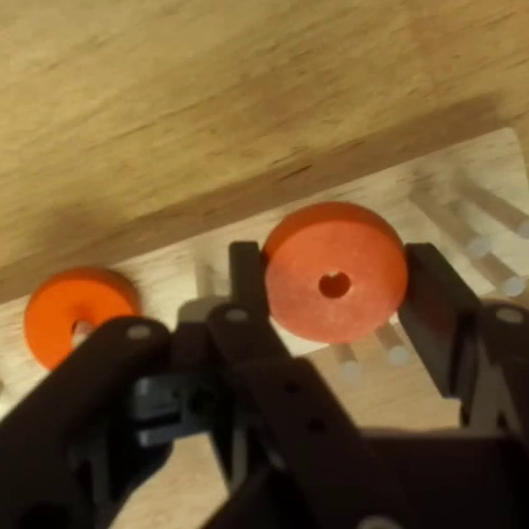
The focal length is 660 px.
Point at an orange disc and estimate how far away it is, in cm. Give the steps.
Location: (335, 248)
Opposite edges: (329, 202), (342, 342)
Size in the image = √((342 − 329)² + (342 − 202)²) = 141 px
Physical size ≈ 3.6 cm
Depth = focal length × physical size ÷ size in the image = 660 × 3.6 ÷ 141 = 16.9 cm
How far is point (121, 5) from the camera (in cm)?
19.7
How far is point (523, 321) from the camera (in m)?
0.12
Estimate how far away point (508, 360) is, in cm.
10.5
